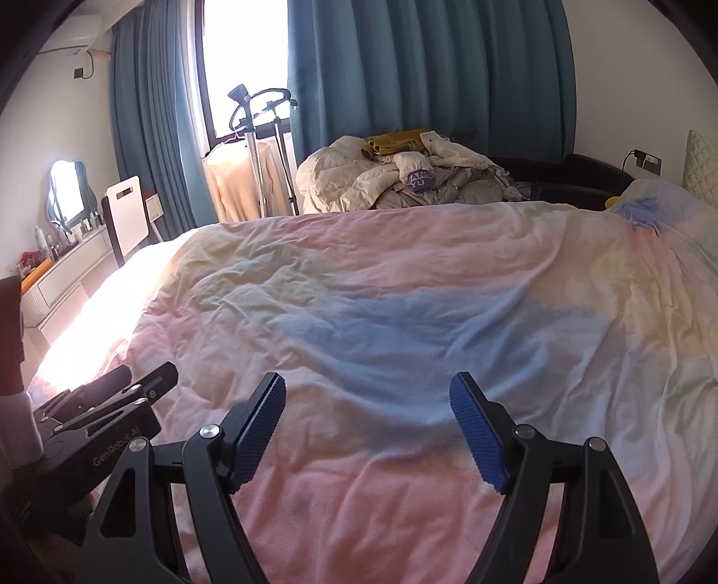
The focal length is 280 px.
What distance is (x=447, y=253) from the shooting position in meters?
0.432

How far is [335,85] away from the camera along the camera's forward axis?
1.102 metres

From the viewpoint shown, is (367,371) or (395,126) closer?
(367,371)

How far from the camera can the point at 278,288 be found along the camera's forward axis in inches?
16.38

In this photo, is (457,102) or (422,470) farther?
(457,102)

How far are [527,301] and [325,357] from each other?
0.271 m

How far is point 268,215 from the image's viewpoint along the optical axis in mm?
1318

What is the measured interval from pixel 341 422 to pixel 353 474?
50 mm

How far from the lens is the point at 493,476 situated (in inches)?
2.61

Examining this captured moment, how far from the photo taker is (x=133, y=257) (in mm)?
556

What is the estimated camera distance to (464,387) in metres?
0.103

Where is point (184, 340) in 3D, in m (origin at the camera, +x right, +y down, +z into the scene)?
(-0.258, 0.054, 0.327)

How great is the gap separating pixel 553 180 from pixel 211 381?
1.905 meters

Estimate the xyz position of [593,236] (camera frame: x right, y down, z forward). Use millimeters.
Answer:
(498, -145, 437)

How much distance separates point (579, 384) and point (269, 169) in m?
1.551

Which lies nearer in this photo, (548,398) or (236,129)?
(548,398)

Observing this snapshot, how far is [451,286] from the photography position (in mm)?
370
